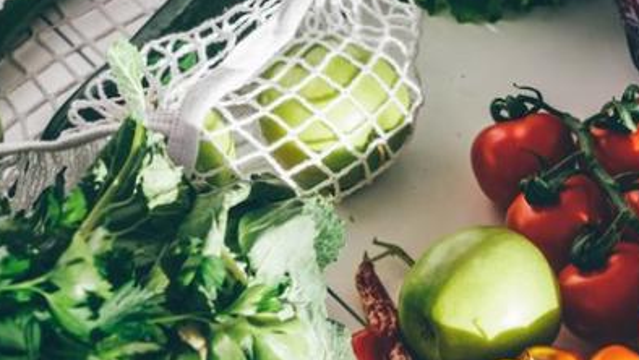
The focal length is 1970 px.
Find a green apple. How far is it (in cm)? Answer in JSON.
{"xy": [477, 300], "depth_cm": 89.8}
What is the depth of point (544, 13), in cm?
110.4
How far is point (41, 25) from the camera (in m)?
1.064
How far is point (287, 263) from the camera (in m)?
0.833
